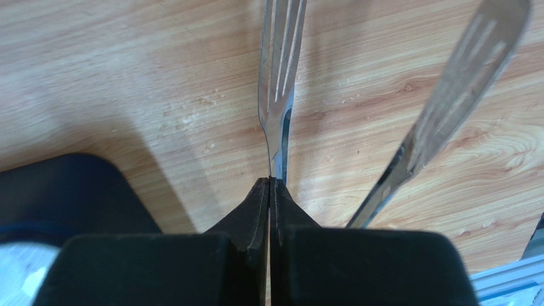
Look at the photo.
Question: Relative to pixel (x=262, y=78), how far back does pixel (x=161, y=171) sit, in meters?
Answer: ~0.022m.

Question: How far does pixel (x=220, y=15) lie from the point of view of this shot, in meters?
Answer: ~0.128m.

Question: Please report the distance between the lens and pixel (x=436, y=47). Answer in meters.
Answer: ~0.154m.

Question: I want the depth gap: how far behind pixel (x=38, y=283) is pixel (x=529, y=209), in meters?
Answer: ~0.142m.

Question: From the camera, how far is pixel (x=48, y=45), in meters?
Answer: ~0.123m.

Question: What's the straight distance from pixel (x=262, y=78) over to pixel (x=38, y=283), in meters?
Answer: ~0.140m.

Question: what's the real distance pixel (x=48, y=45) to pixel (x=220, y=15)
Answer in meters.
Answer: ~0.079m.

